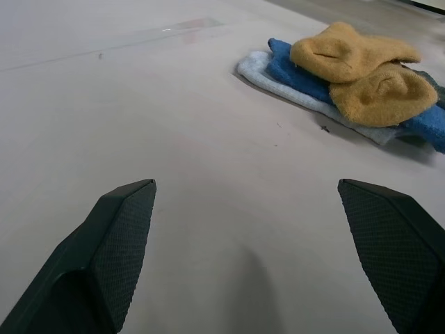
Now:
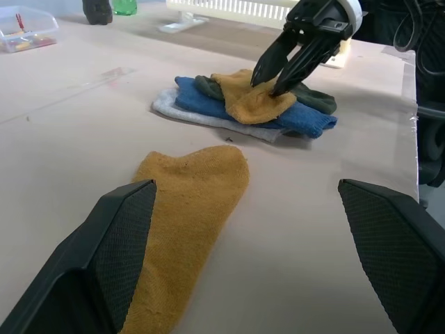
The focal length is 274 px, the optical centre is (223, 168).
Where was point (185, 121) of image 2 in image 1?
[274, 94]
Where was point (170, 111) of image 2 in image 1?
[257, 78]
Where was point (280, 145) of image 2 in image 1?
[392, 151]
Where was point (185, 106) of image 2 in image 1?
[278, 76]
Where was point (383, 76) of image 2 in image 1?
out of view
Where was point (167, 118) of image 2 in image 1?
[253, 87]
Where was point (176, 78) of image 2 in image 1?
[271, 41]
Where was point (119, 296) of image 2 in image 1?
on the gripper
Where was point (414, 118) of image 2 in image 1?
out of view
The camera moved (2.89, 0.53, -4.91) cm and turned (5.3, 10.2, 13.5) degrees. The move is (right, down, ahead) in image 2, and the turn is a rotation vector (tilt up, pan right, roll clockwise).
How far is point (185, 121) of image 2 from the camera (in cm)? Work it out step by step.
Match in image 1: (274, 94)
Lens distortion: small
Corrected for the turn = (274, 94) rotated by (-5.3, -10.2, -13.5) degrees = (209, 117)
Shift in x = 209 - 185 = 24 px
Pixels from centre = 209 - 223 = -14 px
Depth = (focal length * move right - pixels from centre * move ahead) / shift = (274 * 2.89 - (-14) * (-4.91)) / 24 = (791.86 - 68.74) / 24 = 723.12 / 24 = 30.1 cm
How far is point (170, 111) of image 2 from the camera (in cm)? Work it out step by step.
Match in image 1: (257, 78)
Lens distortion: small
Corrected for the turn = (257, 78) rotated by (-5.3, -10.2, -13.5) degrees = (190, 106)
Shift in x = 190 - 170 = 20 px
Pixels from centre = 190 - 223 = -33 px
Depth = (focal length * move right - pixels from centre * move ahead) / shift = (274 * 2.89 - (-33) * (-4.91)) / 20 = (791.86 - 162.03) / 20 = 629.83 / 20 = 31.5 cm
